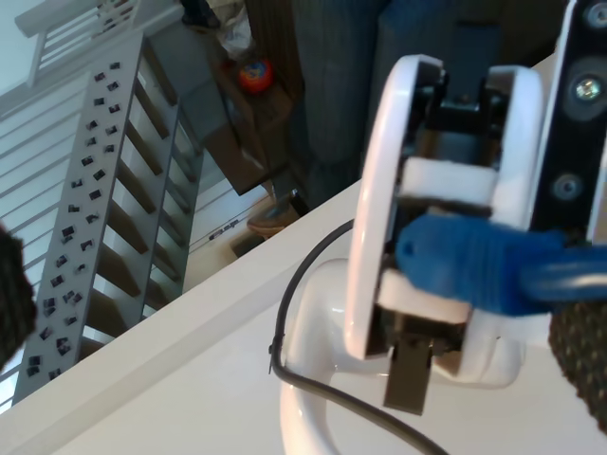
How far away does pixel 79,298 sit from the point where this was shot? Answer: about 292.7 cm
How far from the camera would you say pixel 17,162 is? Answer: about 339.4 cm
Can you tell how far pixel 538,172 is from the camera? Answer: about 14.8 cm
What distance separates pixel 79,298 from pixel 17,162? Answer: about 102.5 cm
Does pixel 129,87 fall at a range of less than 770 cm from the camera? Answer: yes
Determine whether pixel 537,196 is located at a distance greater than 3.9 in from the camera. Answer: yes
